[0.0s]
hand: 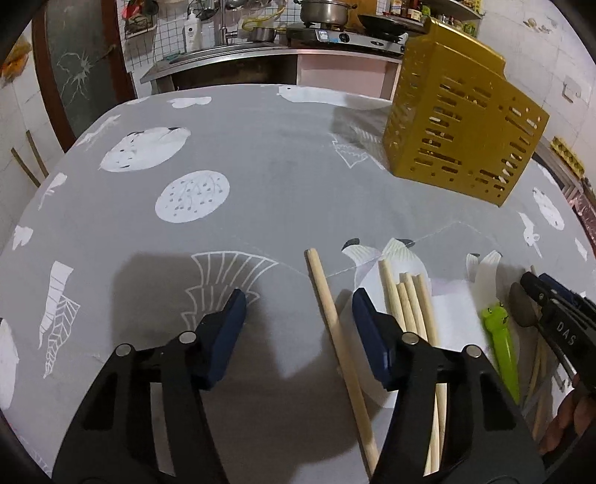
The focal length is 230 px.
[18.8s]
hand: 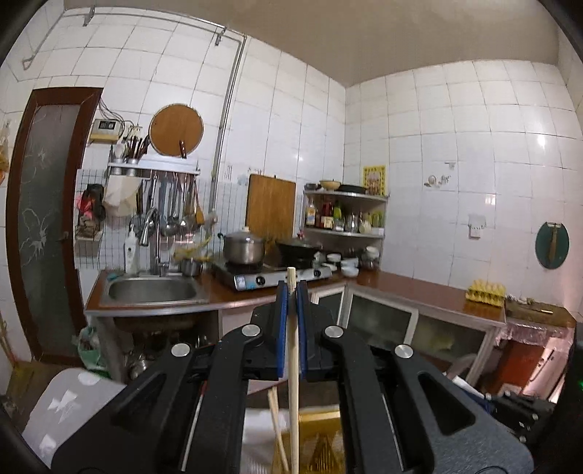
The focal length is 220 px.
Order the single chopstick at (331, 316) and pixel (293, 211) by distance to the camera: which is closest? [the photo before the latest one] single chopstick at (331, 316)
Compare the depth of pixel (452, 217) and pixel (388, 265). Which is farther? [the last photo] pixel (388, 265)
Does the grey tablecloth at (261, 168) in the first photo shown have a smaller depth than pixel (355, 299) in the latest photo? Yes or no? Yes.
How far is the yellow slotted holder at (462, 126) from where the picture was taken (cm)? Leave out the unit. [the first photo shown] 14.0
